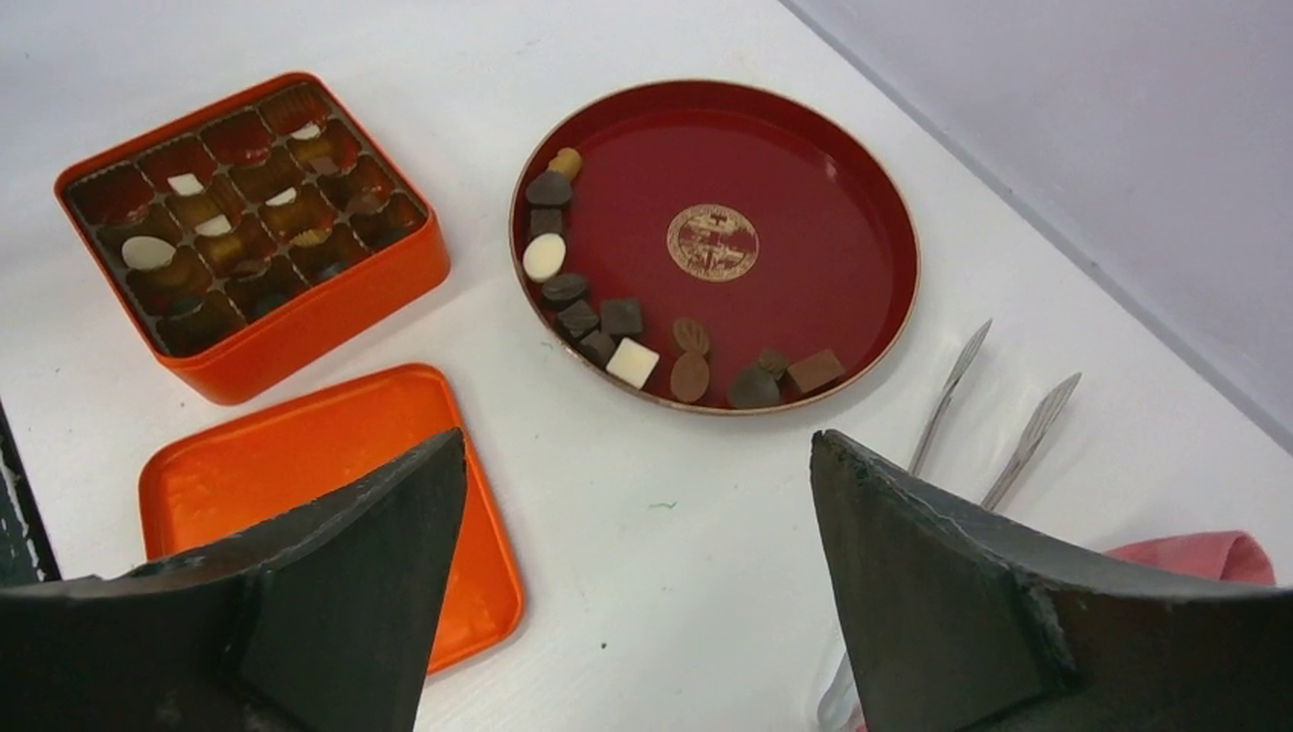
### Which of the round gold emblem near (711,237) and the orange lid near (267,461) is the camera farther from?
the round gold emblem

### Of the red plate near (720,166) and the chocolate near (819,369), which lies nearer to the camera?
the chocolate

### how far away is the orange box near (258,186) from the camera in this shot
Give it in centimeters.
~46.5cm

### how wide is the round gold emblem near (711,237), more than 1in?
yes

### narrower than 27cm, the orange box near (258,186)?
yes

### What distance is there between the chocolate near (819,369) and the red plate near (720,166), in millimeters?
~198mm

